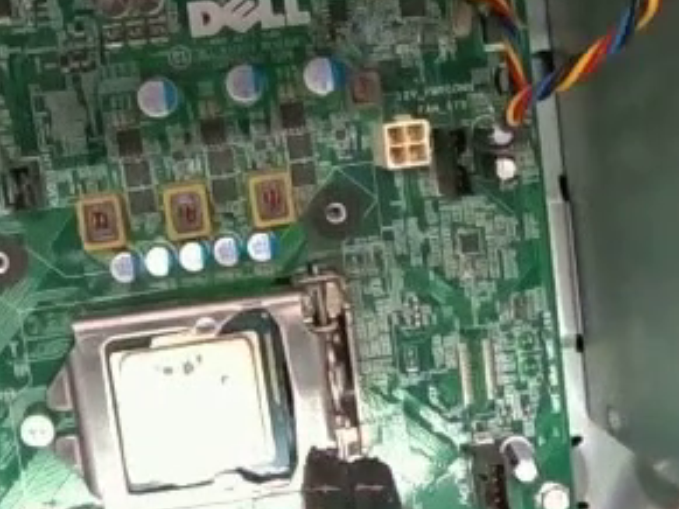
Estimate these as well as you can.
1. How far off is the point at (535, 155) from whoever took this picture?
approx. 217 mm
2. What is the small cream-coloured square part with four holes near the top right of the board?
A four-pin power connector
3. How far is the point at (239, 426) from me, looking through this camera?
approx. 208 mm
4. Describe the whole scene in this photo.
A green Dell computer motherboard is seen from above, with a processor held in a metal socket frame at the lower left. Round silver capacitors and square brown components sit above the socket, and twisted coloured wires cross the top right corner. A grey metal surface runs along the right side, and dark gripper tips show at the bottom edge.
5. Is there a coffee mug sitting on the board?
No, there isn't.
